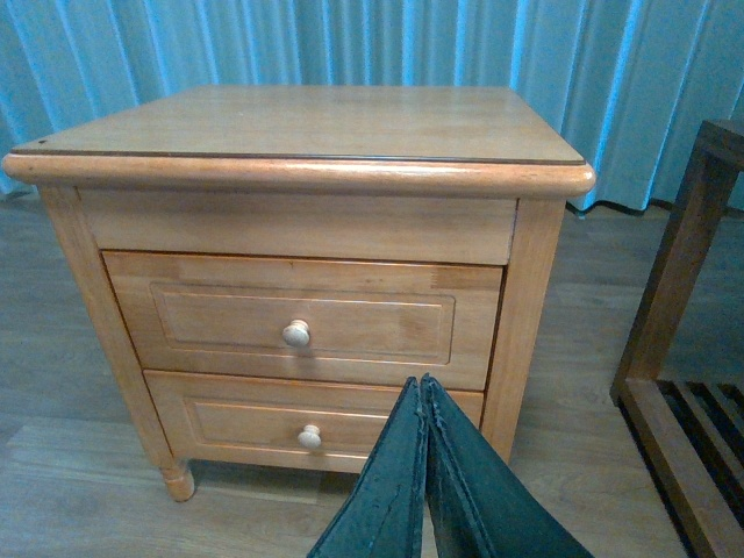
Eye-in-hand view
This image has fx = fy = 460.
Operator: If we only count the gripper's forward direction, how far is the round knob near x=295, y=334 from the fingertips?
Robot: Around 273 millimeters forward.
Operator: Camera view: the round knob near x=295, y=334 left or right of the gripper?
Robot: Pretty sure it's left.
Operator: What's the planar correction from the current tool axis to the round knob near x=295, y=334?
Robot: Move the gripper 80 millimeters left and 185 millimeters down.
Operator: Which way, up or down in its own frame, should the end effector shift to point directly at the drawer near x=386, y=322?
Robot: To aim directly at the drawer near x=386, y=322, the end effector must shift, in its own frame, down.
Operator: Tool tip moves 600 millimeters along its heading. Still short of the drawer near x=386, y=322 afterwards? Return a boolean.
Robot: false
